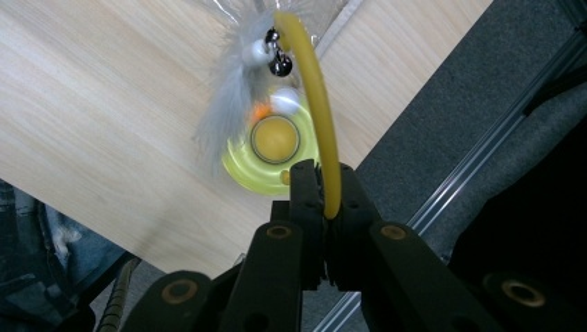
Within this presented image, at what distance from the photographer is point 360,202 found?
0.082 m

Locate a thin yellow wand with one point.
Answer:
(314,104)

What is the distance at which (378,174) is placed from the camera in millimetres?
1096

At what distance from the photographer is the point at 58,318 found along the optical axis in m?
0.347

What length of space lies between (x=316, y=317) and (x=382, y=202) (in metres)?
0.504

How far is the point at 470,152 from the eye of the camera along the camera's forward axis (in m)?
1.140

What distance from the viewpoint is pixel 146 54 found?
28.3 cm

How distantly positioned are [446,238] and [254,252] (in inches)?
51.87

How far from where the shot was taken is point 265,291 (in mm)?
54

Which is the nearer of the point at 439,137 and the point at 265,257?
the point at 265,257

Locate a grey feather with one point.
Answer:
(231, 97)

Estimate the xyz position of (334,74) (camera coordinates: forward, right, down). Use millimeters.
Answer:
(322, 44, -98)

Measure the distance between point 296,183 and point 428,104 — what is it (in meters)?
1.111

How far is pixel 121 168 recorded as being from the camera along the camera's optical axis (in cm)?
30.1

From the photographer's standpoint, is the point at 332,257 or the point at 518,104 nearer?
the point at 332,257

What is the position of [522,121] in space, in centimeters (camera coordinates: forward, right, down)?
(115.5, 88.9, -17.3)

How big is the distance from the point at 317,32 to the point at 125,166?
23.9cm

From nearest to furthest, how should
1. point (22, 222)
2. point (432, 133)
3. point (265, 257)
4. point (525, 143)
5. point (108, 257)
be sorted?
point (265, 257), point (22, 222), point (108, 257), point (432, 133), point (525, 143)

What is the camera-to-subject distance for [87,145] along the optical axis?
29.1cm
